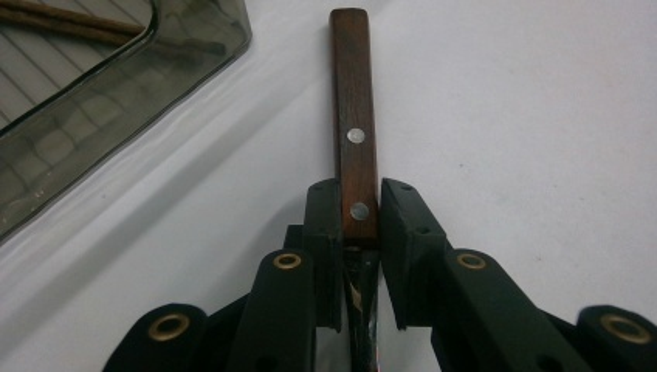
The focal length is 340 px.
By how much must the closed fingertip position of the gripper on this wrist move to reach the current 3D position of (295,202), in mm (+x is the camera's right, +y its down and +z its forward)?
(-21, -2, 4)

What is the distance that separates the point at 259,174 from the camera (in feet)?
0.398

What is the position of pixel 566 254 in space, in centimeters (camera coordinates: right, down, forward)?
(8.0, 2.3, 11.2)

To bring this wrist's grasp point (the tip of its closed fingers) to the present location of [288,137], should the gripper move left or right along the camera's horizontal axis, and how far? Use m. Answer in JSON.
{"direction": "left", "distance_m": 0.025}

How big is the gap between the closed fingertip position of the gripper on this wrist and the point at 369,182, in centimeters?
2.0

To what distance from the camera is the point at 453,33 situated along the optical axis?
147 mm

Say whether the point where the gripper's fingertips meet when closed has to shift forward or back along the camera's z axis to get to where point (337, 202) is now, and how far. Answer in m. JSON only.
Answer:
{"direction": "back", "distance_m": 0.027}

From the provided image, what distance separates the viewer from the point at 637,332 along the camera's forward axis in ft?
0.170

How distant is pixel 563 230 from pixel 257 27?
0.144 metres

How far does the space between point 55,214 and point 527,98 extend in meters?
0.181

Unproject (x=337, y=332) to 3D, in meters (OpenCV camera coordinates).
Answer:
(0.002, 0.036, 0.082)

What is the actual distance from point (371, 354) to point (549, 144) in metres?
0.103

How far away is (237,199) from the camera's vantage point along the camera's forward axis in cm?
11.8

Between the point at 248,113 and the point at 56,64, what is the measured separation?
82mm

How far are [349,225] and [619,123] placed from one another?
0.396ft

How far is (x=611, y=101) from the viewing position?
0.135 meters

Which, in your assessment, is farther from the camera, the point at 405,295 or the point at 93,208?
the point at 93,208

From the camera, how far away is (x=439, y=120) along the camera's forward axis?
0.428 ft

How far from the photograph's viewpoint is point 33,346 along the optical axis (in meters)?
0.100

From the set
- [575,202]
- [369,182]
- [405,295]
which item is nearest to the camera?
[405,295]

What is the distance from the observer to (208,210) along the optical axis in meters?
0.116

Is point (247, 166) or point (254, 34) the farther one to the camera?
point (254, 34)

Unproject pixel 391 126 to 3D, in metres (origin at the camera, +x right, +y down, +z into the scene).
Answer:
(0.024, -0.023, 0.129)

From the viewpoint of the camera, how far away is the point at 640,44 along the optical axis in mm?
146

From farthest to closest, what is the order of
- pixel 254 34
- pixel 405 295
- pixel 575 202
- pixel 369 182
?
1. pixel 254 34
2. pixel 575 202
3. pixel 369 182
4. pixel 405 295

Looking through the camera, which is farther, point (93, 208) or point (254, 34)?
point (254, 34)
